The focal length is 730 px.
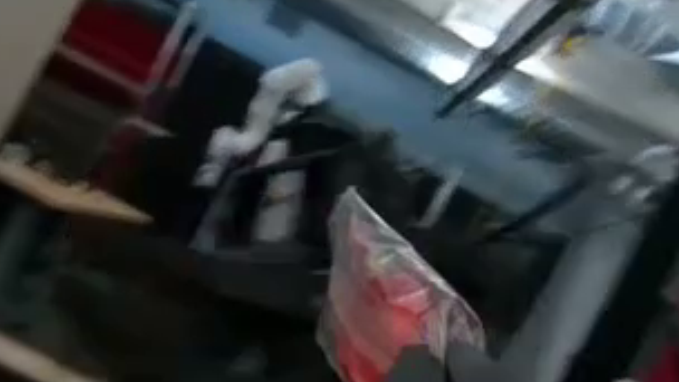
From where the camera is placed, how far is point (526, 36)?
3778 millimetres

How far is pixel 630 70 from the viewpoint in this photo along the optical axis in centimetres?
404.4

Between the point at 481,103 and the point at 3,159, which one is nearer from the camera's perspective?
the point at 3,159

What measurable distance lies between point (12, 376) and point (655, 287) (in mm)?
632

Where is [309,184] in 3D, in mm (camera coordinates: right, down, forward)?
(-12, -2, 298)

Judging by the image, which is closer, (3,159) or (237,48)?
(3,159)

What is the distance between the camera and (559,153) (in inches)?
176.74

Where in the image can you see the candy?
(391, 302)

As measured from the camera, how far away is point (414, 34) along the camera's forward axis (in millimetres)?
4262

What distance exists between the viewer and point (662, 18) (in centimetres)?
362.0

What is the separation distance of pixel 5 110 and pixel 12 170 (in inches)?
91.34

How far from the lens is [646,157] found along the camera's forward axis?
417.0cm

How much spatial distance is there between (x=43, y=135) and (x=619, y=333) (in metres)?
2.98

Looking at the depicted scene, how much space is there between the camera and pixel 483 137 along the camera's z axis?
14.648ft

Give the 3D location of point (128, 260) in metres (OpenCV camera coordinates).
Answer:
(-0.062, 0.021, 0.213)

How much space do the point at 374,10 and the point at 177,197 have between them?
159.4 cm

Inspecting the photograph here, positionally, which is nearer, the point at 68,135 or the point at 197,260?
the point at 197,260

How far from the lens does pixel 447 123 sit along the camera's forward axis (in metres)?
4.45
